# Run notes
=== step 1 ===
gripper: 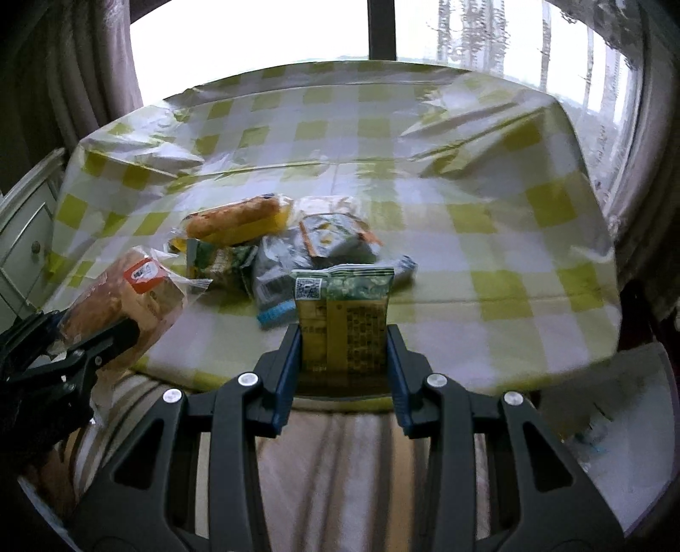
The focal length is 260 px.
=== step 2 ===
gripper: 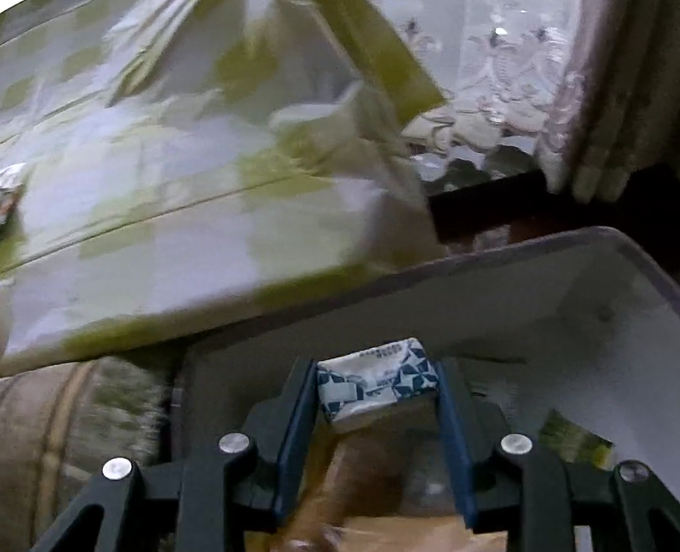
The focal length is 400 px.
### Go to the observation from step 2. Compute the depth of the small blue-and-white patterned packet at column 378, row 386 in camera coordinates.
11.2 cm

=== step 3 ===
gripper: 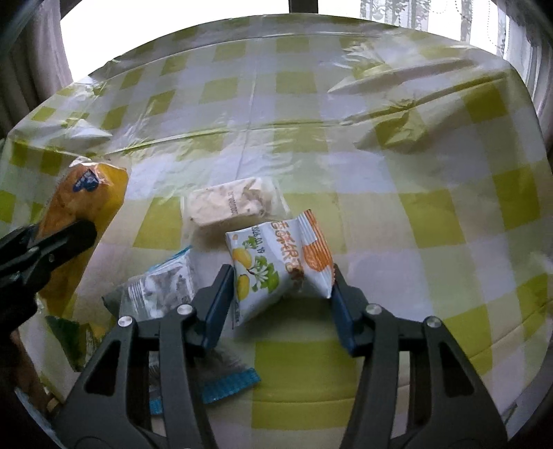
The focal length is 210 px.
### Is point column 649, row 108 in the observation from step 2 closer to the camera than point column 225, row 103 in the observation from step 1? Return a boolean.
False

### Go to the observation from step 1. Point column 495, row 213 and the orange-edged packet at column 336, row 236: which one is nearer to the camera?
The orange-edged packet at column 336, row 236

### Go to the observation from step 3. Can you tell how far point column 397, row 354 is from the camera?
5.0 cm

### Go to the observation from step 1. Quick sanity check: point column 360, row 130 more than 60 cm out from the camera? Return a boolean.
False

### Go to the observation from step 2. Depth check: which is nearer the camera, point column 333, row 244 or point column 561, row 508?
Point column 561, row 508

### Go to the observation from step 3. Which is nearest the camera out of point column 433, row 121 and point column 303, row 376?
Point column 303, row 376

